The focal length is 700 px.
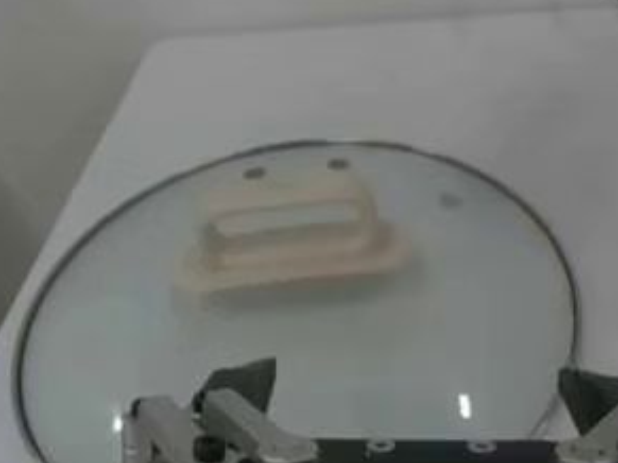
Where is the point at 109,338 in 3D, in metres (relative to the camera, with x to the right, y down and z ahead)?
(-0.099, 0.054, 0.365)

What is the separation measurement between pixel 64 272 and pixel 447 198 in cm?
22.3

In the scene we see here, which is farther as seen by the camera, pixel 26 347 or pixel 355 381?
pixel 26 347

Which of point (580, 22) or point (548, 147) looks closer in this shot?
point (548, 147)

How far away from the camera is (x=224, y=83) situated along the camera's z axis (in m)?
0.56

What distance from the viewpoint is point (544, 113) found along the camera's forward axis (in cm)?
47.9

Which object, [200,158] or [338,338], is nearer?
[338,338]

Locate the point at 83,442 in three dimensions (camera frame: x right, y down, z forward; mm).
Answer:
(-98, 92, 320)

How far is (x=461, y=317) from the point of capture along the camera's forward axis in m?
0.35

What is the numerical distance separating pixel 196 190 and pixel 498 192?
0.19 metres

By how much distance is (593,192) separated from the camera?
1.347 ft

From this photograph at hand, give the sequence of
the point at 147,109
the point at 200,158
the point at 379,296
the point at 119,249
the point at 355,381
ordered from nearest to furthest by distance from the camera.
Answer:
the point at 355,381 → the point at 379,296 → the point at 119,249 → the point at 200,158 → the point at 147,109

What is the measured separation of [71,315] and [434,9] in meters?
0.41

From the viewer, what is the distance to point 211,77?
0.57 metres

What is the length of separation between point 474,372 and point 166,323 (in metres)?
0.16

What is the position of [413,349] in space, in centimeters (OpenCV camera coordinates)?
(5.1, 5.7, 33.6)

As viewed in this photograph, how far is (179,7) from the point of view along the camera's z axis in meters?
0.62

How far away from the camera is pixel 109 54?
0.66 m

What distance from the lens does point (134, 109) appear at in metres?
0.55

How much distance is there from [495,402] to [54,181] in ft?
1.90

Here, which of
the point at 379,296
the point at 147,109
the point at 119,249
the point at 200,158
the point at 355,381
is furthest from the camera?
the point at 147,109

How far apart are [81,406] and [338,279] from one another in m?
0.14

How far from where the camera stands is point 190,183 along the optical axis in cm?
45.6
